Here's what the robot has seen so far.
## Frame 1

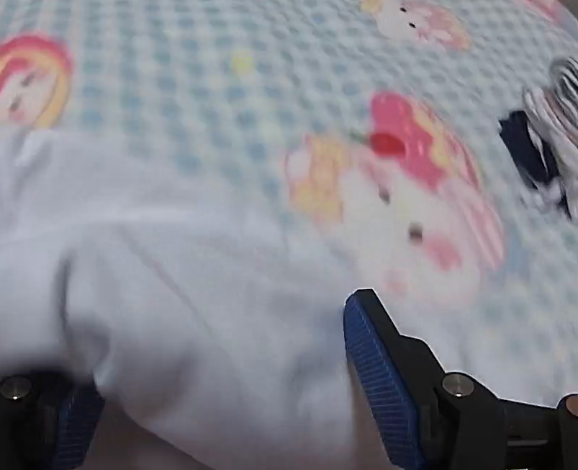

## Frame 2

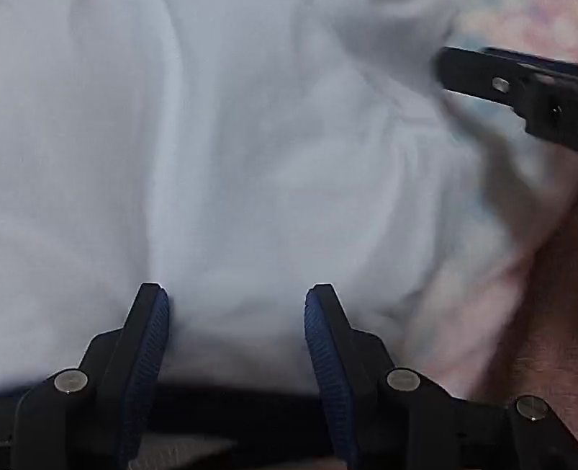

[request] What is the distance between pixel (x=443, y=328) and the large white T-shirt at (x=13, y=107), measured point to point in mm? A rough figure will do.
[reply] 166 mm.
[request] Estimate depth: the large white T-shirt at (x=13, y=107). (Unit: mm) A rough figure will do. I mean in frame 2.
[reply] 114 mm.
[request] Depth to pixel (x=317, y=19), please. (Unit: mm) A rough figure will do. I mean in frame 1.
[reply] 443 mm.
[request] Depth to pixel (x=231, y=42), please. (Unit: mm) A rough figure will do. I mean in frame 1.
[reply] 349 mm.
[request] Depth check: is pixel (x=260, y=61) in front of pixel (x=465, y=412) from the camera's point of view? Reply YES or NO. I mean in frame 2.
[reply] NO.
